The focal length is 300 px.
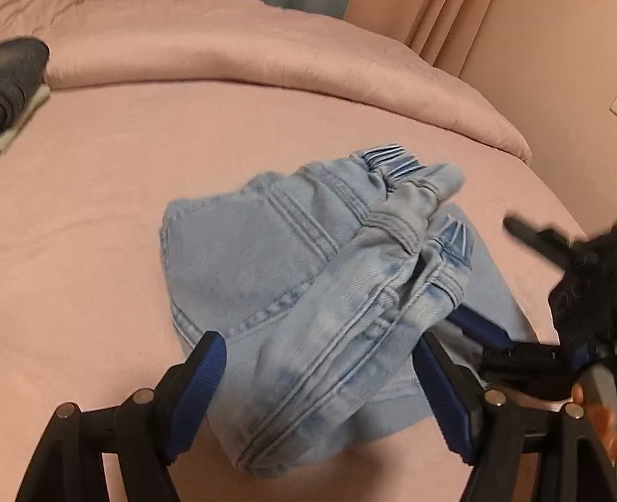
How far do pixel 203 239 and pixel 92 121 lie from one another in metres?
0.26

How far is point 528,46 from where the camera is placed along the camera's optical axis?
35.62 inches

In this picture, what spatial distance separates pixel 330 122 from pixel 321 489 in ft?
1.39

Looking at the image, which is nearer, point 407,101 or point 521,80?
point 407,101

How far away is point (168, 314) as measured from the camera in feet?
0.54

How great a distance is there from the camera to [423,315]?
0.12 m

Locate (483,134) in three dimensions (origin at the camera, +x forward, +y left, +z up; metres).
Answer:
(0.633, -0.438, 0.301)

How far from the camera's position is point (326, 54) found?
46.0 cm

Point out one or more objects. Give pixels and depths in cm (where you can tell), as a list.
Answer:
- pink duvet (248, 52): 39.9 cm
- pink bed sheet (76, 281): 15.3 cm
- pants (311, 272)

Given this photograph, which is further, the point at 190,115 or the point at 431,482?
the point at 190,115

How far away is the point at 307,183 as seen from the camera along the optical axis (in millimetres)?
210

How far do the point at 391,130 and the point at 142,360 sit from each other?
47.5 cm

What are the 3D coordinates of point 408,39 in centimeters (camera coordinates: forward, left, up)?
(125.2, -50.9, 112.2)

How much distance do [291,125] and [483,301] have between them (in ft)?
0.99

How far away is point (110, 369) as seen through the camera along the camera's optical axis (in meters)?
0.13

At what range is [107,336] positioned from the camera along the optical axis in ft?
0.46

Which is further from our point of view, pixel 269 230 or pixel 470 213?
pixel 470 213

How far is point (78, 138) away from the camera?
0.797 ft
